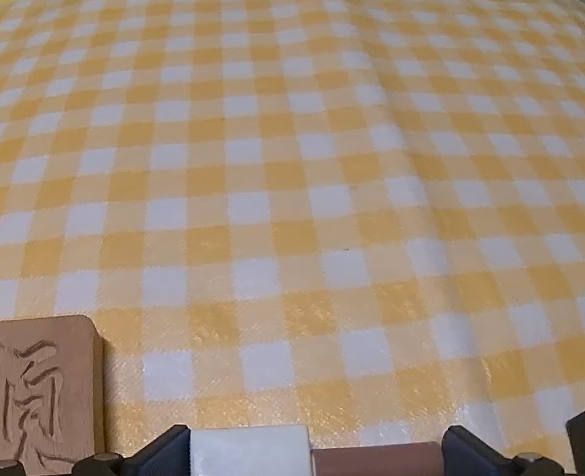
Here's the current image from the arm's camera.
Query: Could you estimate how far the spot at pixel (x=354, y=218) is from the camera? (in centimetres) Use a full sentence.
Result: The spot at pixel (x=354, y=218) sits 22.3 centimetres from the camera.
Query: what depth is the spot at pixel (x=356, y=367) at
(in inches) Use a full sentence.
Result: The spot at pixel (x=356, y=367) has a depth from the camera of 7.0 inches.
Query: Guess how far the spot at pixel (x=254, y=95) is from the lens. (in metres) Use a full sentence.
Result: The range from the camera to the spot at pixel (x=254, y=95) is 0.278 metres.
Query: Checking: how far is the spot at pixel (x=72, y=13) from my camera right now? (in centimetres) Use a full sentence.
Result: Along the camera's viewing axis, the spot at pixel (x=72, y=13) is 33.6 centimetres out.
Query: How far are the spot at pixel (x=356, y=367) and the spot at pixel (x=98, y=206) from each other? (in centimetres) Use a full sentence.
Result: distance from the spot at pixel (x=356, y=367) to the spot at pixel (x=98, y=206) is roughly 14.5 centimetres
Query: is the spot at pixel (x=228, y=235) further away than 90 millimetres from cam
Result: yes
